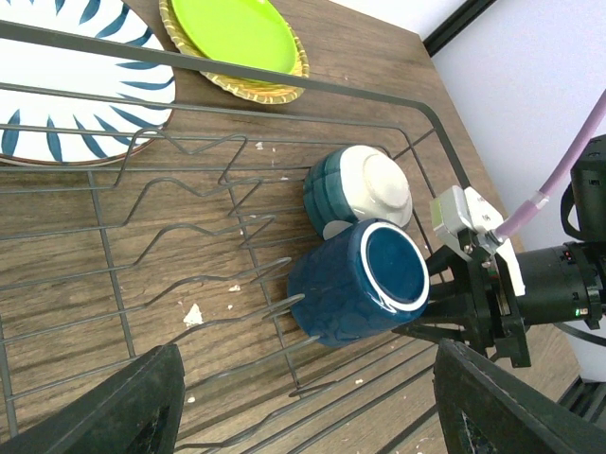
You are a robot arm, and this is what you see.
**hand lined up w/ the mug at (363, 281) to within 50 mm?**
no

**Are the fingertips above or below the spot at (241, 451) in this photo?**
above

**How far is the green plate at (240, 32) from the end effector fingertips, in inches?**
approximately 16.7 in

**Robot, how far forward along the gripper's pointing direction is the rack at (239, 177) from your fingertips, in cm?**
approximately 27.7 cm

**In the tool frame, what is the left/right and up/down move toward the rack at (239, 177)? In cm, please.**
6.7 cm left, 3.3 cm down

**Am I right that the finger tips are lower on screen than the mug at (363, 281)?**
yes

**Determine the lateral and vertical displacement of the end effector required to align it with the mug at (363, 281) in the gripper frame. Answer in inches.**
1.5 in right, 2.6 in down

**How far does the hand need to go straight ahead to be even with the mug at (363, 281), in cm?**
approximately 14.3 cm

